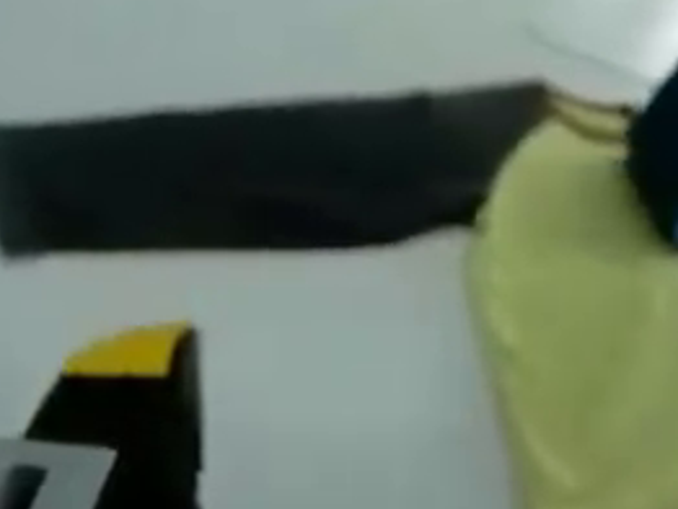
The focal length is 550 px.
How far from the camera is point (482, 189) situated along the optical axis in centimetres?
37.8

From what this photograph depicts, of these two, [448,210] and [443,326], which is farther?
[448,210]

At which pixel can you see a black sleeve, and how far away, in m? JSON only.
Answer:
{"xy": [254, 176], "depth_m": 0.326}

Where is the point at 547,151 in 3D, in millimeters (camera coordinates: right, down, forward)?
(172, -83, 428)

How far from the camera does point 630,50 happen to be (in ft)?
2.098

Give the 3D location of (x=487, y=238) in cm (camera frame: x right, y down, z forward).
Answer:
(9.5, -0.9, 34.6)

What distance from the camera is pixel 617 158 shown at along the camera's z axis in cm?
45.5

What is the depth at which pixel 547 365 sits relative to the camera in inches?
11.90

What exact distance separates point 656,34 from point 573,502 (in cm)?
78.2

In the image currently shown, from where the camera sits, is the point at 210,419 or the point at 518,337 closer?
the point at 210,419

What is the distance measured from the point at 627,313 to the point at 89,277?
33.2 centimetres

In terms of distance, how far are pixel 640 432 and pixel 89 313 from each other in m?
0.305

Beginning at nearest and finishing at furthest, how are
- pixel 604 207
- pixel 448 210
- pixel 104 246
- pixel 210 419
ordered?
pixel 210 419, pixel 104 246, pixel 448 210, pixel 604 207

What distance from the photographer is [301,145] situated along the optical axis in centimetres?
35.2

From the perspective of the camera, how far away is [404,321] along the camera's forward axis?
0.303 metres

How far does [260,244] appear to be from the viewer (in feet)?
0.991

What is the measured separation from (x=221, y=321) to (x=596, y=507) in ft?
0.701

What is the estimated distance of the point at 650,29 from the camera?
72.9cm
